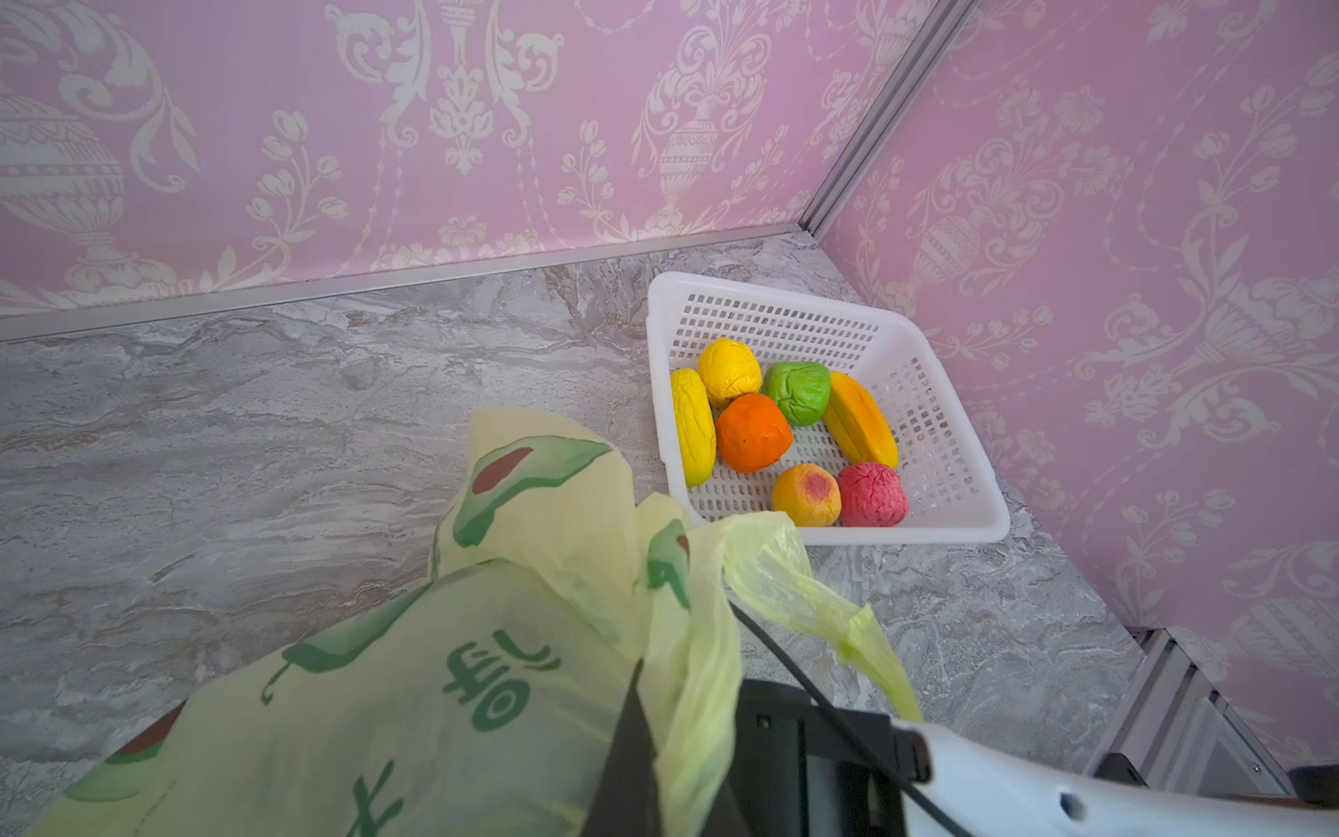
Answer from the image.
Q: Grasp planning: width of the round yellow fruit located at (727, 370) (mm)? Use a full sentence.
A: The width of the round yellow fruit located at (727, 370) is 61 mm.
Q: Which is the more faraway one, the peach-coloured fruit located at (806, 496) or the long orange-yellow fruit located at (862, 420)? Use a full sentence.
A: In this photo, of the peach-coloured fruit located at (806, 496) and the long orange-yellow fruit located at (862, 420), the more distant one is the long orange-yellow fruit.
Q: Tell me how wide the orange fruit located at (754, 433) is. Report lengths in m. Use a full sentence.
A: The span of the orange fruit located at (754, 433) from edge to edge is 0.071 m.
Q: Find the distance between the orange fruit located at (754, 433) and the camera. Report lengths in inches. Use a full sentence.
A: Along the camera's viewing axis, the orange fruit located at (754, 433) is 18.0 in out.
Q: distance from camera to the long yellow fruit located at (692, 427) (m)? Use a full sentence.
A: From the lens, the long yellow fruit located at (692, 427) is about 0.456 m away.
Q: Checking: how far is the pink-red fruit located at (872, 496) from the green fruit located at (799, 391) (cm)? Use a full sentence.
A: The green fruit located at (799, 391) lies at a distance from the pink-red fruit located at (872, 496) of about 12.2 cm.
